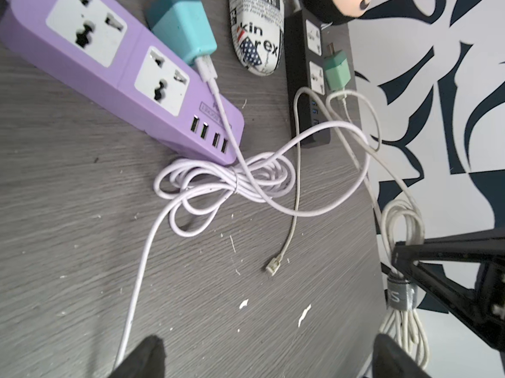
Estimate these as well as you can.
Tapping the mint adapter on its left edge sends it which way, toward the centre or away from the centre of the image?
Away from the centre
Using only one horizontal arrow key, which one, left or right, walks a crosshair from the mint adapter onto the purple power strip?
Left
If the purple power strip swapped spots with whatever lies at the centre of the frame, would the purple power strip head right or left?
Right
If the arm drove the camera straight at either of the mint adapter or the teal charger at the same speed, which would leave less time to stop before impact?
The teal charger
